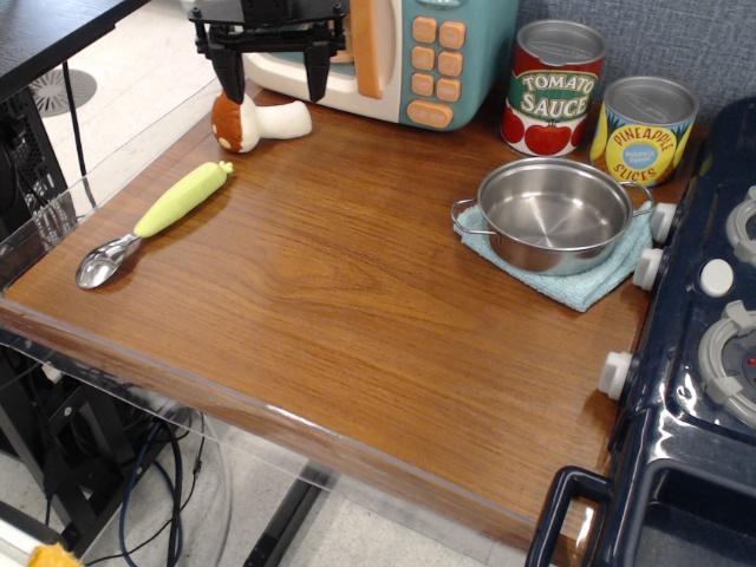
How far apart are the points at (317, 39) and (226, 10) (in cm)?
6.2
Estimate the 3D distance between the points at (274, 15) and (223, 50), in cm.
4.3
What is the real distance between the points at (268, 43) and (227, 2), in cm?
3.6
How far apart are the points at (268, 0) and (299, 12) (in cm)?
2.7
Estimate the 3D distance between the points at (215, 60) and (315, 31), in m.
0.07
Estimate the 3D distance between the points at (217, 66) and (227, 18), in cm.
3.4
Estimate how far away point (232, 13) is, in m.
0.47
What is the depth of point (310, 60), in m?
0.48
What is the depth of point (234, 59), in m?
0.49
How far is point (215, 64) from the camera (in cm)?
48.5
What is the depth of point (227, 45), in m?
0.48
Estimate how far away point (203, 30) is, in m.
0.48
